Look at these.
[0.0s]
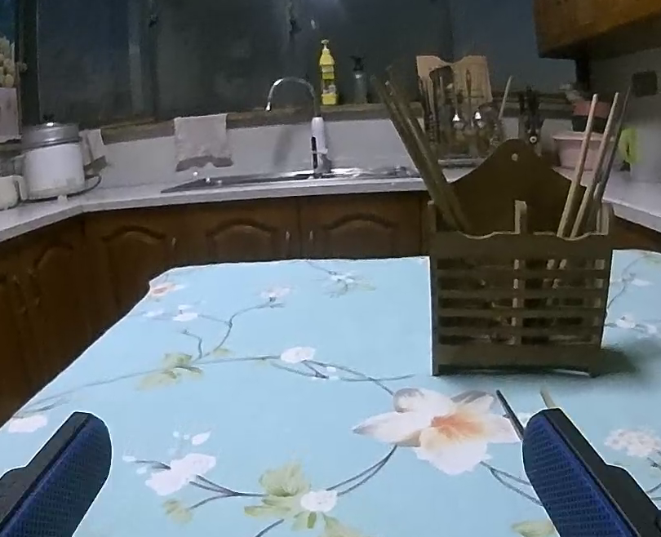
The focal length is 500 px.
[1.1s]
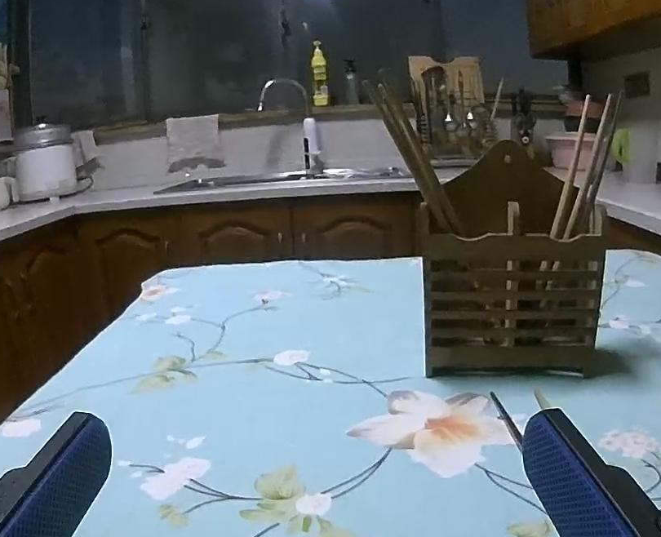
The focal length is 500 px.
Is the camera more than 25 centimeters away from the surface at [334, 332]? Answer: yep
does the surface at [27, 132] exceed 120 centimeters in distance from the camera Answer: yep
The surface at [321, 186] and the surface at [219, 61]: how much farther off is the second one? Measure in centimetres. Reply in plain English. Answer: With the surface at [321, 186] set to zero depth, the surface at [219, 61] sits at 60 centimeters.
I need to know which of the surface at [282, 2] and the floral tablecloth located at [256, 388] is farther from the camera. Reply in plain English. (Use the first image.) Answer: Between the surface at [282, 2] and the floral tablecloth located at [256, 388], the one lying at greater depth is the surface at [282, 2].
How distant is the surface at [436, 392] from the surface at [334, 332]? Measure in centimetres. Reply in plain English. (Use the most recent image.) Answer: Measured point to point, the surface at [334, 332] and the surface at [436, 392] are 15 centimeters apart.
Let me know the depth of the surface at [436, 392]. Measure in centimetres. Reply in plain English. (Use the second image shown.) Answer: The surface at [436, 392] sits 37 centimeters from the camera.
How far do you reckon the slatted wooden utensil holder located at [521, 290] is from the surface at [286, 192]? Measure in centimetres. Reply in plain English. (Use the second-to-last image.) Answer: The distance of the slatted wooden utensil holder located at [521, 290] from the surface at [286, 192] is about 112 centimeters.
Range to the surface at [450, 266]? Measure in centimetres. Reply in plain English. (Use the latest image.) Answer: The range from the camera to the surface at [450, 266] is 37 centimeters.
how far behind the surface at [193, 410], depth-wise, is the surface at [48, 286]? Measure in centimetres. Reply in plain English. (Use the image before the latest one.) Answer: Taking the surface at [193, 410] as the reference, the surface at [48, 286] is farther away by 94 centimeters.
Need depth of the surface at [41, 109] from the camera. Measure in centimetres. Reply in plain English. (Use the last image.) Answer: The surface at [41, 109] is at a depth of 206 centimeters.
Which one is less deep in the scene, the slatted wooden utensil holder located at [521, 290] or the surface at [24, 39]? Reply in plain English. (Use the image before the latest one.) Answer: Comparing the slatted wooden utensil holder located at [521, 290] and the surface at [24, 39], the smaller distance from the camera belongs to the slatted wooden utensil holder located at [521, 290].
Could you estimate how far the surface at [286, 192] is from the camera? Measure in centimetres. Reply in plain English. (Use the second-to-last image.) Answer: The camera sees the surface at [286, 192] at a depth of 143 centimeters.
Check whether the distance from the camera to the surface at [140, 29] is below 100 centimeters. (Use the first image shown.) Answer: nope
